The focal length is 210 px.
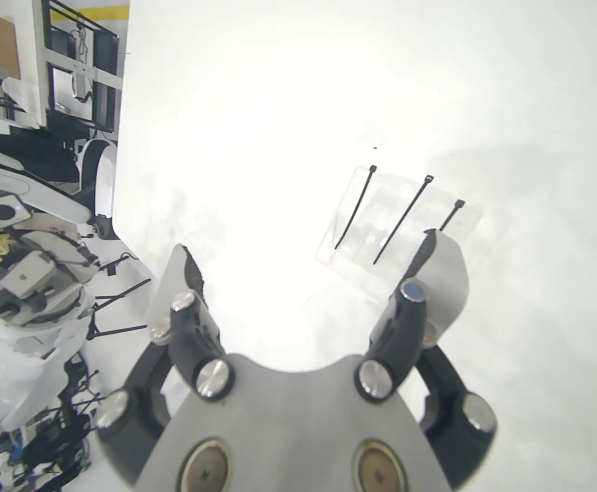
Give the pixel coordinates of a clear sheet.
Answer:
(373, 219)

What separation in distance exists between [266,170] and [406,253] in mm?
196

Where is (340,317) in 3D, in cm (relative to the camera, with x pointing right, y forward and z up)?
(3.1, 24.0, -10.2)

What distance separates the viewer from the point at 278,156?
261mm

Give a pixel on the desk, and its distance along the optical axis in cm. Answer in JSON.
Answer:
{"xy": [280, 116], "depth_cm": 25.2}

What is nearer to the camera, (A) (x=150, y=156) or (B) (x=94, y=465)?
(A) (x=150, y=156)

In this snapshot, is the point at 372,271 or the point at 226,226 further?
the point at 226,226

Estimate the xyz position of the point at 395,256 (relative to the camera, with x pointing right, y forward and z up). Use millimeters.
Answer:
(80, 203, -25)

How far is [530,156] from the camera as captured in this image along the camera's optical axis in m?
0.149

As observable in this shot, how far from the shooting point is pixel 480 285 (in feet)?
0.564

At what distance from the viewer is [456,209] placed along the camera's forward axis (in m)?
0.171

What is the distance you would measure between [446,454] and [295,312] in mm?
230

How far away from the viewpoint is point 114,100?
1688 mm

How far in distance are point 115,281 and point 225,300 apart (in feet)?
9.577

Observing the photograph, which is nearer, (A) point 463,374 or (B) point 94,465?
(A) point 463,374

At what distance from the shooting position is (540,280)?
0.154 meters

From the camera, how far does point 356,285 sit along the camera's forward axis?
22.8 cm

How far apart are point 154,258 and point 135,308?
245.5 centimetres

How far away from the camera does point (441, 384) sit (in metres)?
0.076
